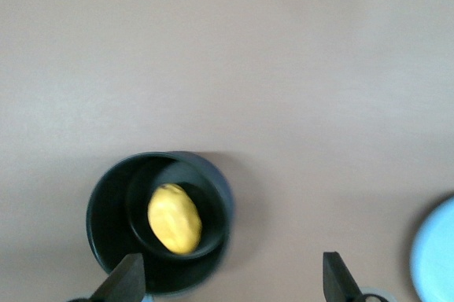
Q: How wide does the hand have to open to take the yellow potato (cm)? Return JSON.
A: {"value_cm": 6.0}
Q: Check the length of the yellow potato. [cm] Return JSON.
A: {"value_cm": 9.3}
